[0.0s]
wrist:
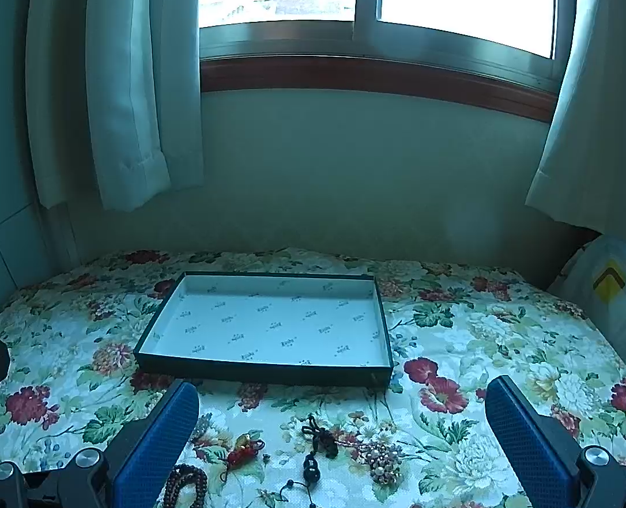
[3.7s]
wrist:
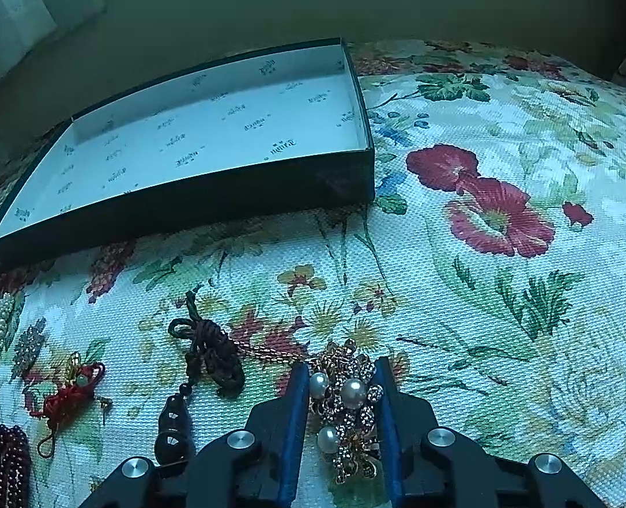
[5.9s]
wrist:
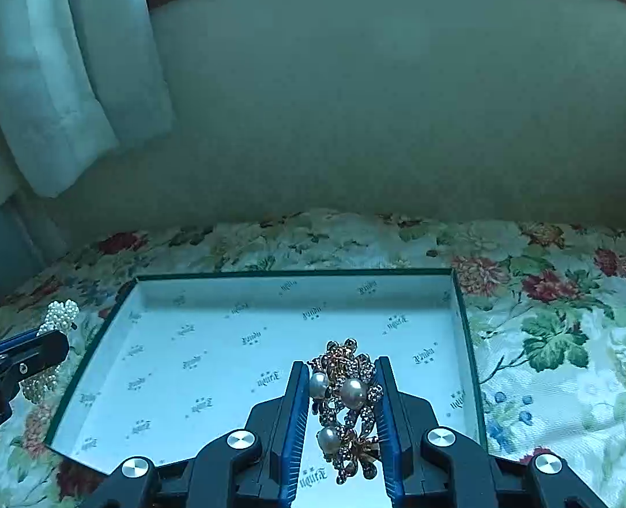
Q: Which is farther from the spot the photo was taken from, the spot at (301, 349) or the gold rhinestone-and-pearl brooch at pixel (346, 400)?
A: The spot at (301, 349)
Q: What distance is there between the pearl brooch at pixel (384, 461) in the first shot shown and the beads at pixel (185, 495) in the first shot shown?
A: 20.5 centimeters
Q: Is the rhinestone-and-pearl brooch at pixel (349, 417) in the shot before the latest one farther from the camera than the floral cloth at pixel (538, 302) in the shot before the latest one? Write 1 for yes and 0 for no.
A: 0
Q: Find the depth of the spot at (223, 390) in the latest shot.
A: 26.6 centimeters
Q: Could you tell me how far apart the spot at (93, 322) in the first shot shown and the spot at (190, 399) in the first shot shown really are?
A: 52.0 centimeters
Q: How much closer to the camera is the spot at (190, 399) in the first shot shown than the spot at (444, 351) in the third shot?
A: 15.0 centimeters
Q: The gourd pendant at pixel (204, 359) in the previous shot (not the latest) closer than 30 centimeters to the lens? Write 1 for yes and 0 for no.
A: 1
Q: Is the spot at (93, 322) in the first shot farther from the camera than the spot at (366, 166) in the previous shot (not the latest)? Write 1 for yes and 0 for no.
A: 1
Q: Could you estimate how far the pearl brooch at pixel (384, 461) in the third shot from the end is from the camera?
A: 30.7 centimeters
